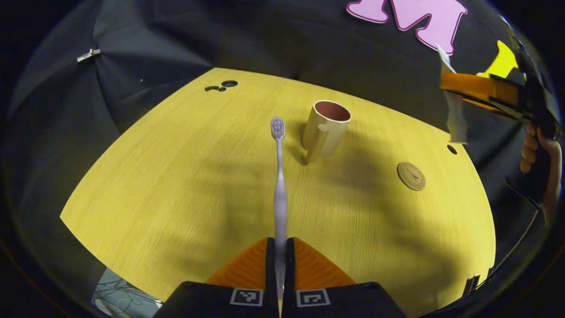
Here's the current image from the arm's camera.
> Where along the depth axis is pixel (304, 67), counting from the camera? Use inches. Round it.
21
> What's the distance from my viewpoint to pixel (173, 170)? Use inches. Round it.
12
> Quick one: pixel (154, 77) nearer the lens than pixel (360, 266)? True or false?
false
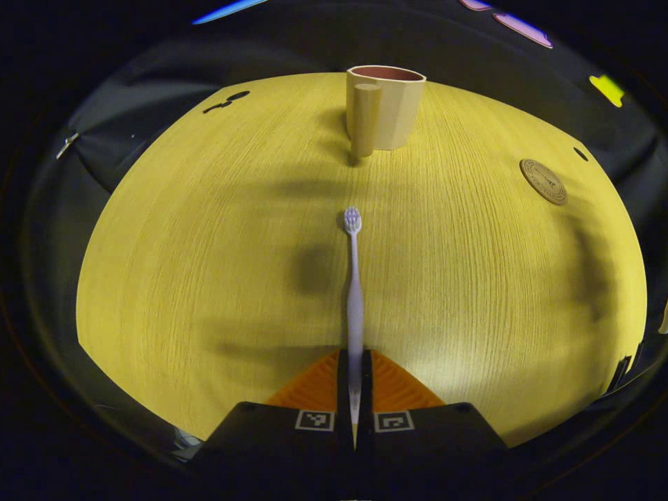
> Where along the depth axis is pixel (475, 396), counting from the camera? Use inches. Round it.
4
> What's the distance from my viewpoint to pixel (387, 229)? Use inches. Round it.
7
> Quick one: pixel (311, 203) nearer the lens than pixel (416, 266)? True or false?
false
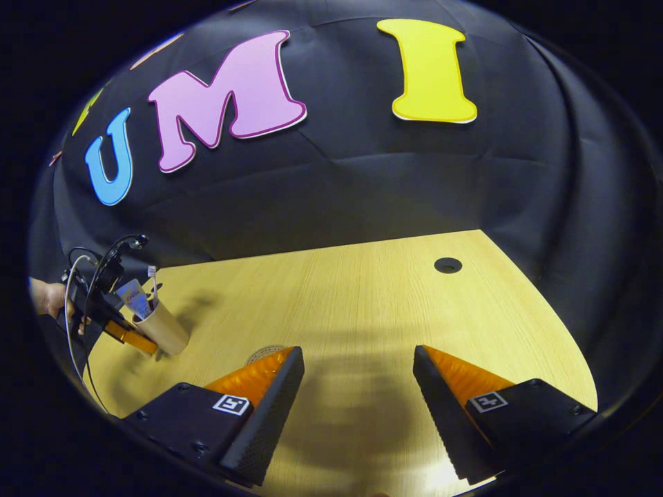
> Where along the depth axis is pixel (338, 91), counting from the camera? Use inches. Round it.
12
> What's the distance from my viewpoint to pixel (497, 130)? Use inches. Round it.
12
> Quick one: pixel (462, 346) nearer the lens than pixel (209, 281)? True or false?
true
